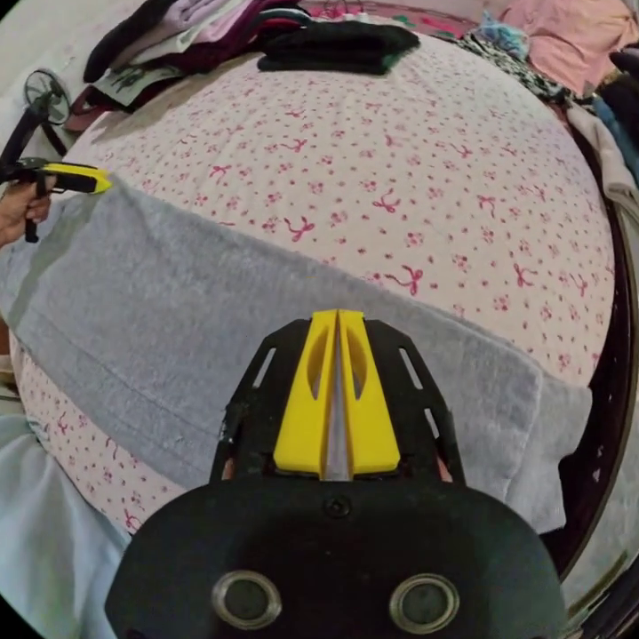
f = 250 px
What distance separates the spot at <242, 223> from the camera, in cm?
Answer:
I'd estimate 27.7cm.
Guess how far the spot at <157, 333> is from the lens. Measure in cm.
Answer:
It's roughly 23.6cm from the lens.
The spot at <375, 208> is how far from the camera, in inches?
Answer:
Estimated at 10.4in.
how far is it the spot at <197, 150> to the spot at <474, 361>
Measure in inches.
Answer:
19.1in or so.
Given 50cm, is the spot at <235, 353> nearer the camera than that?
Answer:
yes
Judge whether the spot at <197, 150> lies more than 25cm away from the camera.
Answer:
yes
